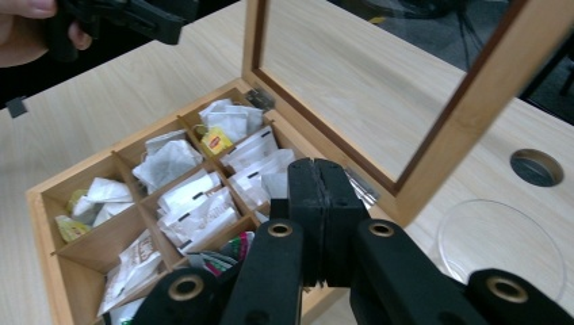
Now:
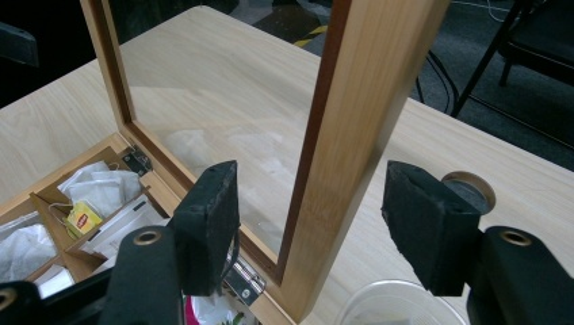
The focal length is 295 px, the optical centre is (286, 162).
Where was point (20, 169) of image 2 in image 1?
[139, 106]
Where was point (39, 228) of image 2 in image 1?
[184, 143]
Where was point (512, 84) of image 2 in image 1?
[572, 94]
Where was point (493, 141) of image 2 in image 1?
[566, 127]
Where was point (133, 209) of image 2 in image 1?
[260, 136]
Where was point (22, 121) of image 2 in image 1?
[136, 68]
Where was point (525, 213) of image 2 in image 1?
out of view
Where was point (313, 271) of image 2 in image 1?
[440, 174]
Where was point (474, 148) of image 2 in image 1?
[546, 131]
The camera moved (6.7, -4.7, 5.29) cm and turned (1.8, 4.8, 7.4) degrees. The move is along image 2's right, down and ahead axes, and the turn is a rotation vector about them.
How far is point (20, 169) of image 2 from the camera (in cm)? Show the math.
Same point in image 1: (139, 106)
Lens distortion: small
Without the rotation = (139, 106) rotated by (-1.8, -4.8, -7.4) degrees = (102, 135)
Parallax in x = 102 - 20 = 82 px
Pixels from centre = 102 - 286 = -184 px
Depth = (focal length * move right - pixels from centre * move ahead) / parallax = (295 * 6.7 - (-184) * 5.29) / 82 = (1976.5 - (-973.36)) / 82 = 2949.86 / 82 = 36.0 cm
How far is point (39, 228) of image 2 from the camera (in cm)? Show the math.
Same point in image 1: (184, 143)
Lens distortion: small
Without the rotation = (184, 143) rotated by (-1.8, -4.8, -7.4) degrees = (155, 167)
Parallax in x = 155 - 39 = 116 px
Pixels from centre = 155 - 286 = -131 px
Depth = (focal length * move right - pixels from centre * move ahead) / parallax = (295 * 6.7 - (-131) * 5.29) / 116 = (1976.5 - (-692.99)) / 116 = 2669.49 / 116 = 23.0 cm
